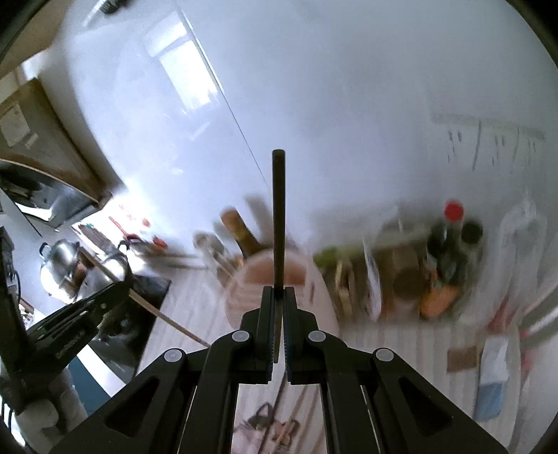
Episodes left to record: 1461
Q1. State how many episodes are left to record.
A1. 1461 episodes

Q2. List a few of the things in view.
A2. robot arm, bottles, kettle, gripper, counter

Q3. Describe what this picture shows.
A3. A cluttered white counter against a pale wall holds bottles, jars and a kettle, with a black robot arm at the left and dark gripper parts in the foreground.

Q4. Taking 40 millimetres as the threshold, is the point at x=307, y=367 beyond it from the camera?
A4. yep

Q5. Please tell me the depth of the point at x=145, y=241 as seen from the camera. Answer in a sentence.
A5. Its depth is about 674 millimetres.

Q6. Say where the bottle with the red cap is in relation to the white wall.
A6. in front of the wall

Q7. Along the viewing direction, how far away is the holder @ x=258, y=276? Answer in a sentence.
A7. The depth is 325 millimetres.

